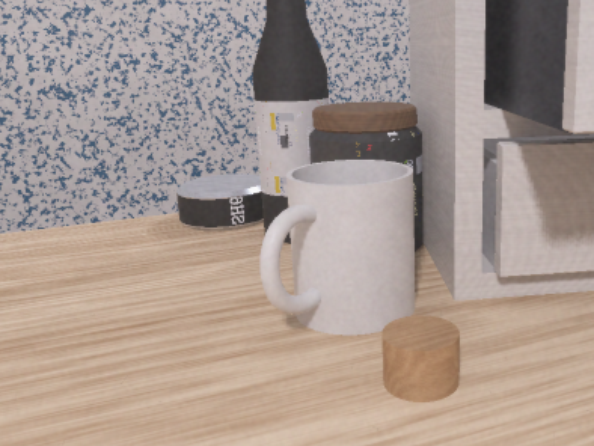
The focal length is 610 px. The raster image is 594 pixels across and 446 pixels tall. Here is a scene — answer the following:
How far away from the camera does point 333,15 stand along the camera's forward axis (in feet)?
3.130

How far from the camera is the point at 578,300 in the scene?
357 mm

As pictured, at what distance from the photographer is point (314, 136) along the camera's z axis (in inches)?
17.32

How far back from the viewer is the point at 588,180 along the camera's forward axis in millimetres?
337

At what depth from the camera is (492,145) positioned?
510 millimetres

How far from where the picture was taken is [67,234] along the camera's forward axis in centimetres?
57.7

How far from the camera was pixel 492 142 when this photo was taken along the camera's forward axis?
50.9cm

